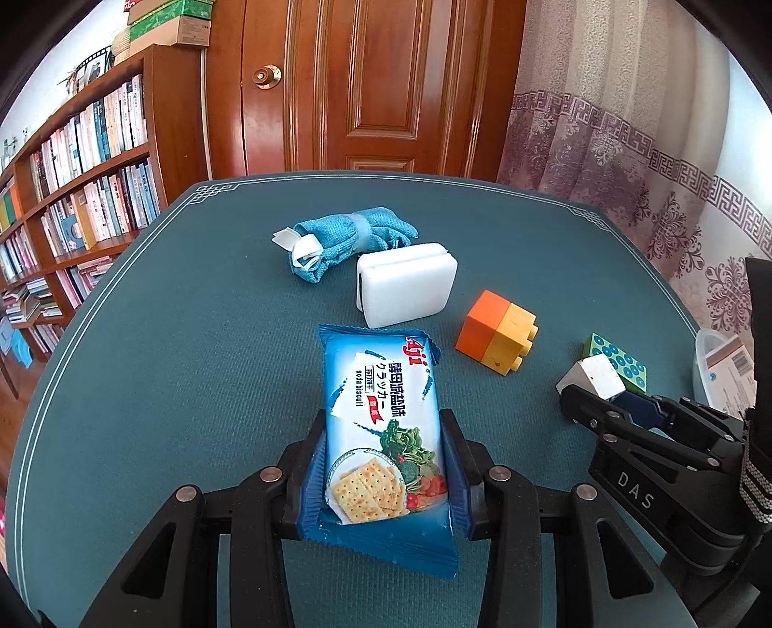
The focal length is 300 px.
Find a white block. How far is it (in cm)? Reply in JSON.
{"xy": [400, 284], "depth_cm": 17.4}
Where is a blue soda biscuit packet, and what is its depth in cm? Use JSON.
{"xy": [384, 506], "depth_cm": 9.0}
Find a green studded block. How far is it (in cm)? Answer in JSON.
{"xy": [628, 367], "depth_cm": 17.1}
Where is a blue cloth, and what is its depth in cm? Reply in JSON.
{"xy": [336, 232], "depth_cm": 20.5}
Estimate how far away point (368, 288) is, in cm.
16.8
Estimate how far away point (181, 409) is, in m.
0.144
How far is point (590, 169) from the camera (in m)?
0.390
